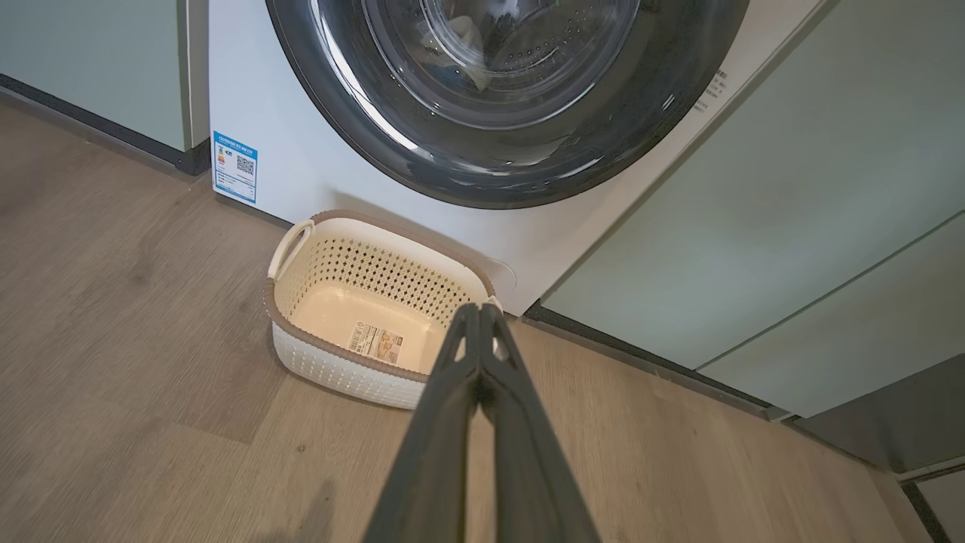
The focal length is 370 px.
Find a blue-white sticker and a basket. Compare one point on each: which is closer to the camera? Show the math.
Blue-white sticker: pixel (236, 157), depth ≈ 55.5 cm
Basket: pixel (370, 287), depth ≈ 63.8 cm
Depths: 55.5 < 63.8
Closer: blue-white sticker
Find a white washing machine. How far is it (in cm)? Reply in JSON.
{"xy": [477, 119], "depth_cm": 48.0}
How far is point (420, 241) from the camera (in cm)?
58.9
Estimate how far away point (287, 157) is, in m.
0.545
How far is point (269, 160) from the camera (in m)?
0.552
